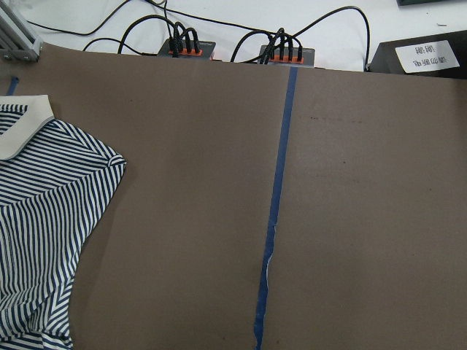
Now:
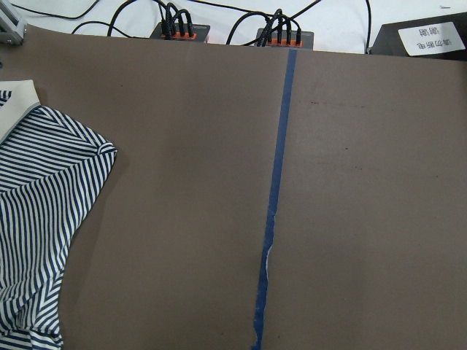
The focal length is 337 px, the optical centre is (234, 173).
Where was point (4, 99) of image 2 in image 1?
[21, 113]
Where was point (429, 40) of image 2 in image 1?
[425, 58]
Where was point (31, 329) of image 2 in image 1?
[42, 332]
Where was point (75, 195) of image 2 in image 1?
[86, 204]
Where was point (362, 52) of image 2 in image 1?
[361, 68]
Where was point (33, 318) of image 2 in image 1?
[45, 321]
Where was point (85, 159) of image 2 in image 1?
[96, 170]
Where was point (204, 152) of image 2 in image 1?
[209, 165]
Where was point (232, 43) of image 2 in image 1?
[236, 59]
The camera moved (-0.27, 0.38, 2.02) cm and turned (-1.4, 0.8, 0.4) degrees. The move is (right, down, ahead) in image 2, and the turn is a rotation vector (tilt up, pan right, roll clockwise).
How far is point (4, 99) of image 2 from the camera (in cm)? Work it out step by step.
Same point in image 1: (21, 113)
Lens distortion: small
Corrected for the turn = (21, 113) rotated by (1.4, -0.8, -0.4) degrees = (13, 105)
Shift in x = 13 − 4 = 9 px, too small to triangulate
Depth ≈ 43.6 cm
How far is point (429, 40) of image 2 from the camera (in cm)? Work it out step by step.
Same point in image 1: (425, 58)
Lens distortion: small
Corrected for the turn = (425, 58) rotated by (1.4, -0.8, -0.4) degrees = (420, 48)
Shift in x = 420 − 429 = -9 px, too small to triangulate
Depth ≈ 47.1 cm
